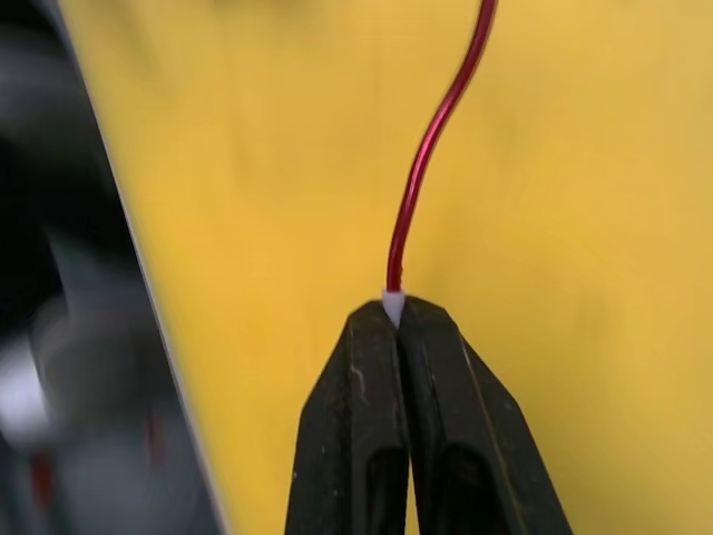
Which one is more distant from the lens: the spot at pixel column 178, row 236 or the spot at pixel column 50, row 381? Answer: the spot at pixel column 50, row 381
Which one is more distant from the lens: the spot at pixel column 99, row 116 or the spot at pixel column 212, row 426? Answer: the spot at pixel column 99, row 116
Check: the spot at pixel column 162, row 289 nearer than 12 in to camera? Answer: yes
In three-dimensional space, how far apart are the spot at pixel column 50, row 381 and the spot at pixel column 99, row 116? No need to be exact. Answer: 9 in
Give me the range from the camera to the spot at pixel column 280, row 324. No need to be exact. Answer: 5 in
